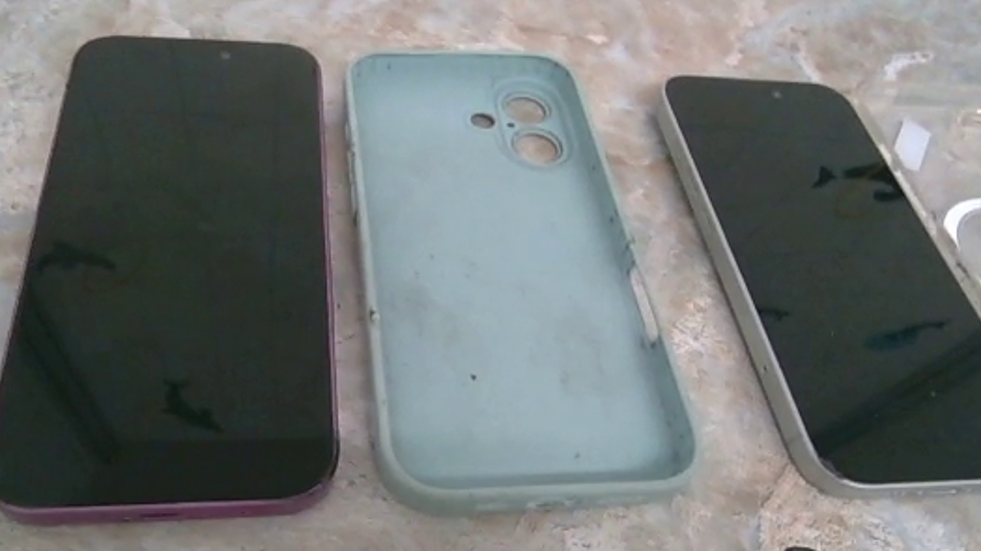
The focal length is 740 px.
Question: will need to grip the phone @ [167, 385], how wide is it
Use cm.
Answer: Looks like 7.0 centimetres.

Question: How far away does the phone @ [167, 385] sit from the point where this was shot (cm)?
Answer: Looks like 15.7 centimetres.

